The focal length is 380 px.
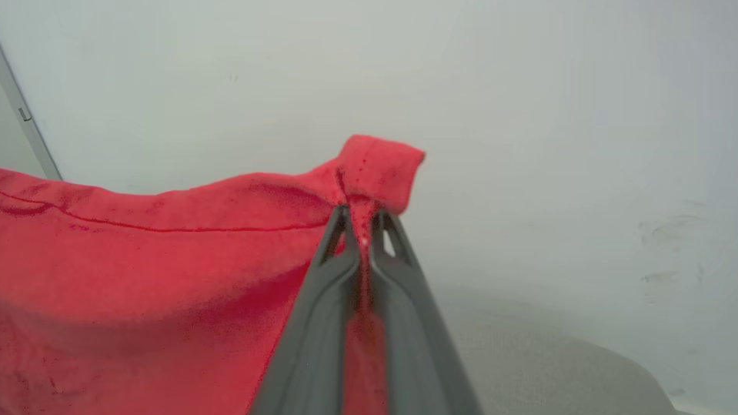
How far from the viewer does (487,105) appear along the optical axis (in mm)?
553

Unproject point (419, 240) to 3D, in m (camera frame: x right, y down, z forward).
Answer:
(0.093, 0.061, 0.713)

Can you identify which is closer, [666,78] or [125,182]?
[666,78]

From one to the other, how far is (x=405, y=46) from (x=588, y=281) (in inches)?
19.45

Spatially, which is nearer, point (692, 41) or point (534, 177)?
point (692, 41)

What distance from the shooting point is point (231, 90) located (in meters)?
0.68

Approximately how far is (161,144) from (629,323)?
97.9cm

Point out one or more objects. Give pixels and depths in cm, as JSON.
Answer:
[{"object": "pale wall", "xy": [485, 28], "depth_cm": 50.1}]

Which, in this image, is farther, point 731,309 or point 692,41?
point 731,309

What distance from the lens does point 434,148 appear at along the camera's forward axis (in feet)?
2.00

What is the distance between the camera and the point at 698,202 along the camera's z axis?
1.748ft

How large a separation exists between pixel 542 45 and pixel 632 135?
6.99 inches

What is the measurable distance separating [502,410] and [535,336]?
139 millimetres

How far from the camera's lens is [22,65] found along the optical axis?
2.709 feet

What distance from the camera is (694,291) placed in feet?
1.98

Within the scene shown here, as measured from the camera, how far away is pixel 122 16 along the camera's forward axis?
0.67m

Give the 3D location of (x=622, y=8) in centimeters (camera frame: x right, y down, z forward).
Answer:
(30.8, -24.2, 44.3)

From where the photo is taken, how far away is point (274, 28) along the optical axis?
0.59 meters
